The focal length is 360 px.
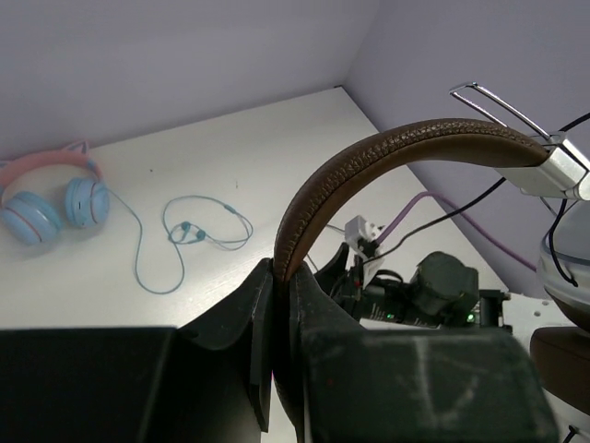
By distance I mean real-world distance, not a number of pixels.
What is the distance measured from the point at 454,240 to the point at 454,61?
40.7 centimetres

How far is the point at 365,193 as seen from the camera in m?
0.866

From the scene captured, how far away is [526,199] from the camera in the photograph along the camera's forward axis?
758mm

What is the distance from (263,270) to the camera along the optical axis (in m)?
0.125

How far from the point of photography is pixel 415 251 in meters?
0.825

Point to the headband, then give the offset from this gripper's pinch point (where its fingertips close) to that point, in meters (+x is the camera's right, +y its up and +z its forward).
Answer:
[387,151], offset (0.036, 0.041, -0.029)

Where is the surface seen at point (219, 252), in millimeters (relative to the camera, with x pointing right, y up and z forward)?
(-148, -49, 685)

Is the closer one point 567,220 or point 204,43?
point 567,220

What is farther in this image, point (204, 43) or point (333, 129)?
point (333, 129)

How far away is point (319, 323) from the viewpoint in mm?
81

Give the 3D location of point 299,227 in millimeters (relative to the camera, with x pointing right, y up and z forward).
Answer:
(0, 0, 120)

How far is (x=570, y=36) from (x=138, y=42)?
723 millimetres

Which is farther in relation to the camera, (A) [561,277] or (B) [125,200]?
(B) [125,200]

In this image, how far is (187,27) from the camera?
0.619 metres

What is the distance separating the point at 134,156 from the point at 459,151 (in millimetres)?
726

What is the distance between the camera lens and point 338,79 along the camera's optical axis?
1013 mm

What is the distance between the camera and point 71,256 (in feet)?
1.975

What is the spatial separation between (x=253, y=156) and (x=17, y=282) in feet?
1.621
